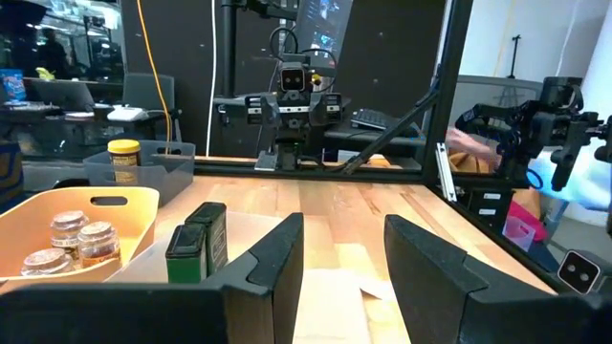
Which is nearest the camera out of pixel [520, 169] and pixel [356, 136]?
Between pixel [520, 169] and pixel [356, 136], the one more in the foreground is pixel [520, 169].
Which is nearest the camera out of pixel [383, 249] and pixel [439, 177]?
Between pixel [383, 249] and pixel [439, 177], the one more in the foreground is pixel [383, 249].
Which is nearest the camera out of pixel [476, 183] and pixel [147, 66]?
Between pixel [476, 183] and pixel [147, 66], the one more in the foreground is pixel [476, 183].
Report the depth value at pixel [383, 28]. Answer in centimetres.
Pixel [383, 28] lies at roughly 328.2 centimeters from the camera.
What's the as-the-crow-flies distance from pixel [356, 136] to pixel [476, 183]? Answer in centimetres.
Going straight from pixel [356, 136] to pixel [476, 183] covers 41.6 centimeters.
